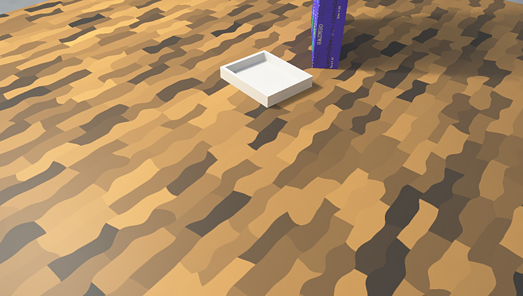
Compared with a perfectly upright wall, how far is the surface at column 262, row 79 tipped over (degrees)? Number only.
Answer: 90
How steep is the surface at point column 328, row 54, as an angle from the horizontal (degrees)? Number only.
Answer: 90
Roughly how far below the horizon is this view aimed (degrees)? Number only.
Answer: 39
